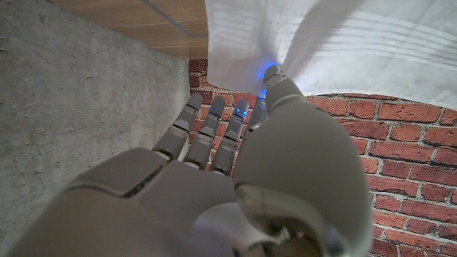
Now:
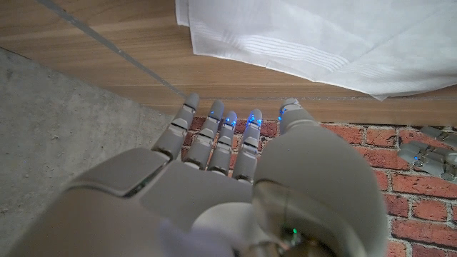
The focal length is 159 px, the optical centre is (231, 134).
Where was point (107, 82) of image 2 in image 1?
[118, 23]
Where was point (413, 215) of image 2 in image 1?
[390, 138]
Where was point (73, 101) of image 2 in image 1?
[94, 43]
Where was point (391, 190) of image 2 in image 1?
[376, 118]
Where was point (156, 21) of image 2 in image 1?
out of view
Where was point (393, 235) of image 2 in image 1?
[369, 154]
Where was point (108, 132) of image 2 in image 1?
[126, 74]
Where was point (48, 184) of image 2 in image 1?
[93, 114]
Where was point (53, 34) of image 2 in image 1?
out of view
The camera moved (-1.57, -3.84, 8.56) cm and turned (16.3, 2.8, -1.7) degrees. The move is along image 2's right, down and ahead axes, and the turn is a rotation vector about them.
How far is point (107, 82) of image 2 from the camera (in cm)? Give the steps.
Same point in image 1: (118, 23)
Lens distortion: small, but non-square pixels can throw off triangulation
Depth ~ 39.0 cm
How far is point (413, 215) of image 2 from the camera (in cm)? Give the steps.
Same point in image 1: (390, 138)
Lens distortion: small, but non-square pixels can throw off triangulation
Depth ~ 51.1 cm
